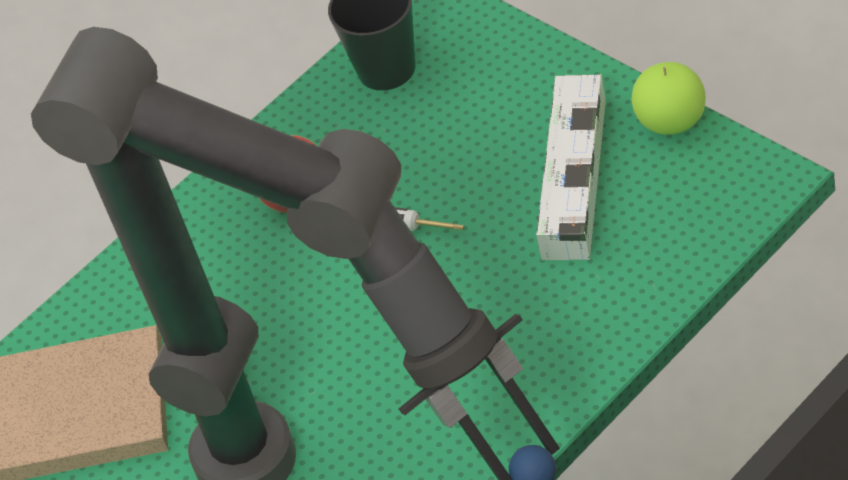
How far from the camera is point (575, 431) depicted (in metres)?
2.154

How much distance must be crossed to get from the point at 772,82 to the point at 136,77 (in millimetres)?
1738

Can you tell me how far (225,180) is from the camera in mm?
1885

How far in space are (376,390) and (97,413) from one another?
256 millimetres

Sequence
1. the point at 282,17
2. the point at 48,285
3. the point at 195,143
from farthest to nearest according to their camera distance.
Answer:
1. the point at 282,17
2. the point at 48,285
3. the point at 195,143

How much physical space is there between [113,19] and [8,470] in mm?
1614

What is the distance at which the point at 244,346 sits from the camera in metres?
2.065

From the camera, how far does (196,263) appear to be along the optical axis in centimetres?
197.6

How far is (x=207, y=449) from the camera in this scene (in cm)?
216.7

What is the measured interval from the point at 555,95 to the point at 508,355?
431mm

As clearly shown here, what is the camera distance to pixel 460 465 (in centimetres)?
215.1

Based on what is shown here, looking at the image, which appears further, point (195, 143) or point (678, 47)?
point (678, 47)

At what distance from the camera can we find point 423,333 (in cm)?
196.0

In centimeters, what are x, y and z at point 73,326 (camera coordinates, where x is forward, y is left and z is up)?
(233.3, 33.4, -8.3)

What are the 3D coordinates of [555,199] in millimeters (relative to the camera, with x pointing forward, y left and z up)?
(2281, -123, 38)

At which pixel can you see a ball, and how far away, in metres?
(532, 464), 2.018 metres

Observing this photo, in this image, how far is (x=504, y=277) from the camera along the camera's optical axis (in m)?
2.281

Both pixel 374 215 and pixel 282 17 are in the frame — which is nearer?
pixel 374 215
